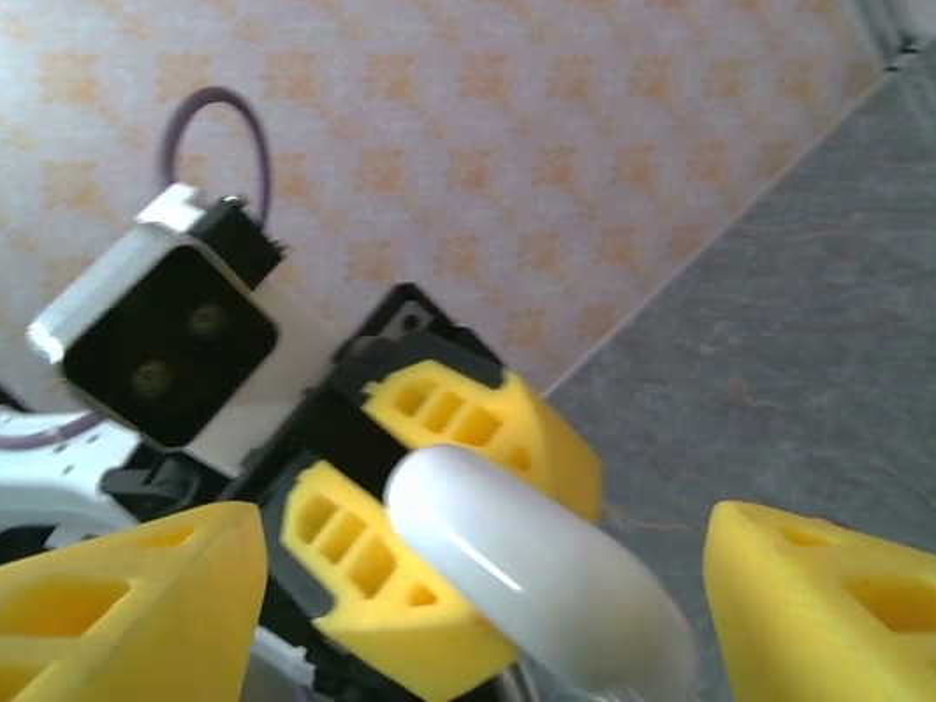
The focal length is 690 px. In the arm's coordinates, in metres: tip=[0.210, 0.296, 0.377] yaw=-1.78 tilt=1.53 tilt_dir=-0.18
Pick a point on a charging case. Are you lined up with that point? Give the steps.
Charging case: at (537, 570)
Spot straight below the gripper: (576, 613)
Offset right in the picture ≈ -0.003 m
Offset up in the picture ≈ 0.005 m
Picture right, in the arm's axes = (cos(yaw), sin(yaw)) = (cos(-1.78), sin(-1.78)) = (-0.208, -0.978)
Picture up, in the arm's axes = (-sin(yaw), cos(yaw)) = (0.978, -0.208)
Move = offset right × picture right + offset up × picture up = -0.003 × (-0.208, -0.978) + 0.005 × (0.978, -0.208) = (0.006, 0.002) m
Goal = tip + move = (0.210, 0.296) + (0.006, 0.002) = (0.216, 0.298) m
Distance to move = √(0.006² + 0.002²) = 0.006 m
Lined up (within 0.02 m)? 0.006 < 0.02, so yes
